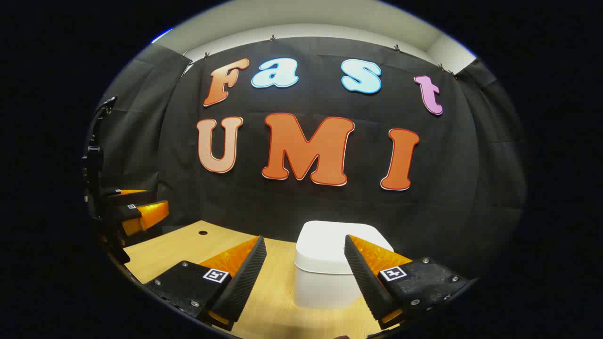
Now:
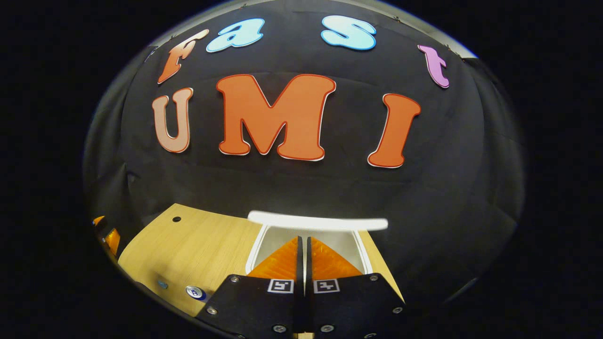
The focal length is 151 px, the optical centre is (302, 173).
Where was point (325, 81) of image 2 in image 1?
[346, 122]
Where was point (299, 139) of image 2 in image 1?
[327, 168]
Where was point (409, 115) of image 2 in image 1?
[410, 145]
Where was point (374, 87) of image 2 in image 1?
[382, 124]
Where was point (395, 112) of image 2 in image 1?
[399, 144]
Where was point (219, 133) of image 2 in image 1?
[262, 159]
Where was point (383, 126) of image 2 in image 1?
[390, 156]
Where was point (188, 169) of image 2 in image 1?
[225, 188]
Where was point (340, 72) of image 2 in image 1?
[357, 114]
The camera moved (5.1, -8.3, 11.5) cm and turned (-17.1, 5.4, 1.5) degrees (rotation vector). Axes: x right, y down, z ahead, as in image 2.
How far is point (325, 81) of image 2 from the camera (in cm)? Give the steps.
In image 1: (346, 122)
Lens distortion: too large to triangulate
Depth ≈ 34.3 cm
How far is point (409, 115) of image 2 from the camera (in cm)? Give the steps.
In image 1: (410, 145)
Lens distortion: too large to triangulate
Depth ≈ 38.3 cm
